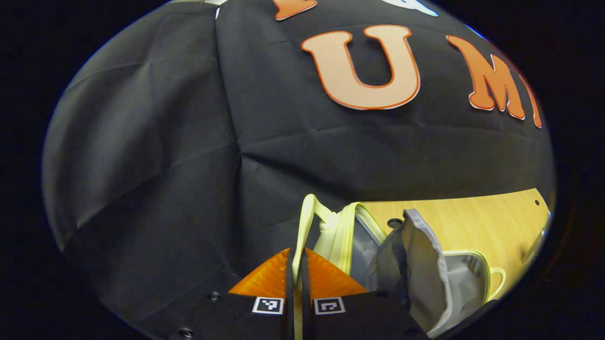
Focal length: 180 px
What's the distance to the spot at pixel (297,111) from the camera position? 56.2 cm.
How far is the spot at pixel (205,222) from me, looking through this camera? 43.4 cm.
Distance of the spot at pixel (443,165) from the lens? 48.2 cm.
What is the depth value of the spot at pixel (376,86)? 43.8 cm.
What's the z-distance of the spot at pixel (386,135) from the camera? 51.7 cm.
